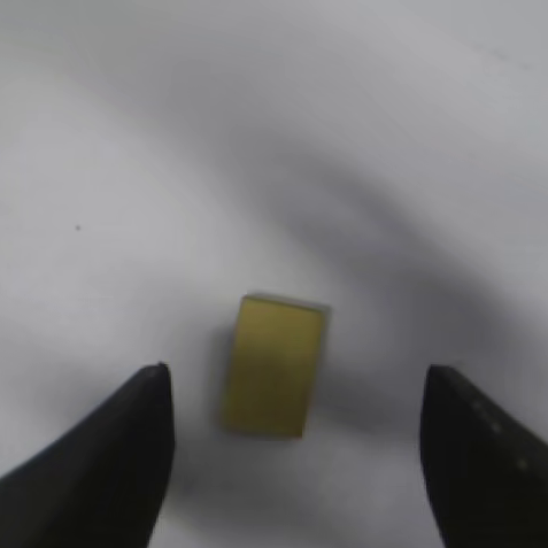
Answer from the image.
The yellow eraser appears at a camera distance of 5.5 in.
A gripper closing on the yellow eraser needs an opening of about 0.8 in.
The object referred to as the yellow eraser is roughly 1.3 in long.
